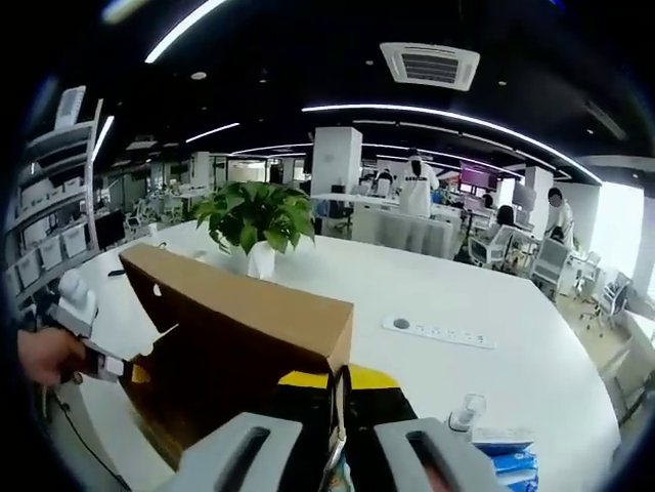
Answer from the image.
1. Report the depth value at the surface at (485, 241).
A: 723 mm
B: 1059 mm
C: 1550 mm
D: 2270 mm
D: 2270 mm
2. I'm trying to figure out if the surface at (394, 372) or the surface at (317, 91) is closer to the camera. Which?
A: the surface at (394, 372)
B: the surface at (317, 91)
A: the surface at (394, 372)
3. When you look at this picture and think about how far things are from the camera, which would you say is nearer, the surface at (474, 355) or the surface at (258, 170)?
A: the surface at (258, 170)
B: the surface at (474, 355)
B: the surface at (474, 355)
4. Find the real distance, not the image one, between the surface at (258, 170) and the surface at (394, 372).
A: 2535 mm
B: 3957 mm
C: 6178 mm
C: 6178 mm
5. Work out how far the surface at (485, 241) is from the surface at (317, 91).
A: 1936 mm
B: 1028 mm
C: 3643 mm
D: 6856 mm
C: 3643 mm
